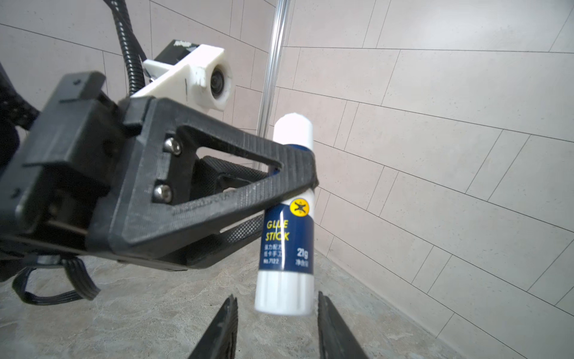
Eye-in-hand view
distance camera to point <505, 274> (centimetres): 42.4
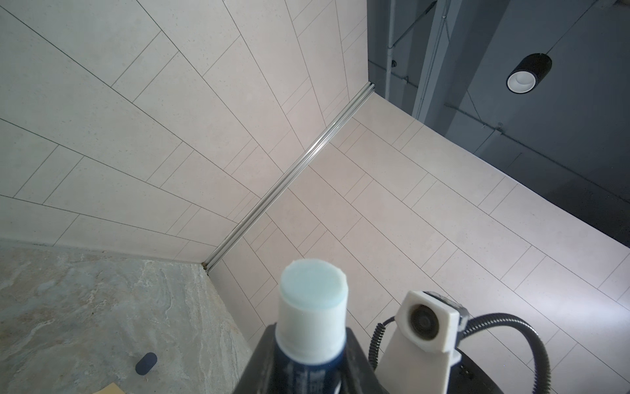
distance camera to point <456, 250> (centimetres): 67.1
